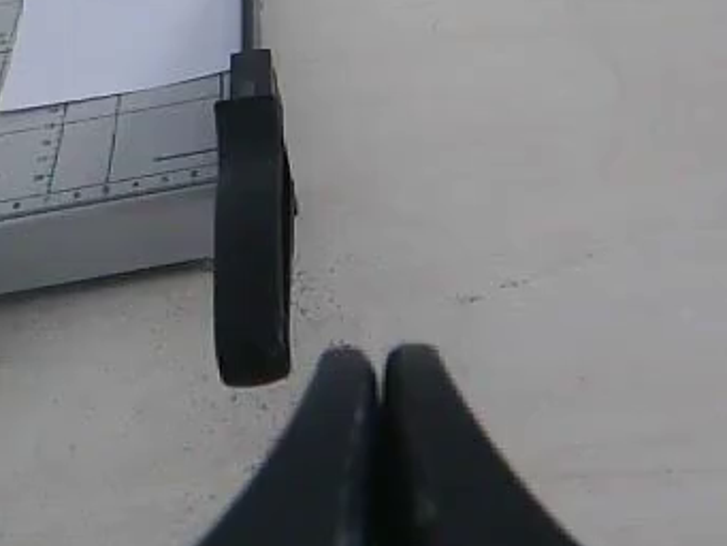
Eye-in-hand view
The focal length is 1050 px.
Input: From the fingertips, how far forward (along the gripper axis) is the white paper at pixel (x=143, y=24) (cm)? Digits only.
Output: 33.0
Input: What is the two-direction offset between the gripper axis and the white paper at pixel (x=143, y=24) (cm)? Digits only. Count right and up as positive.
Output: (-9.6, -3.6)
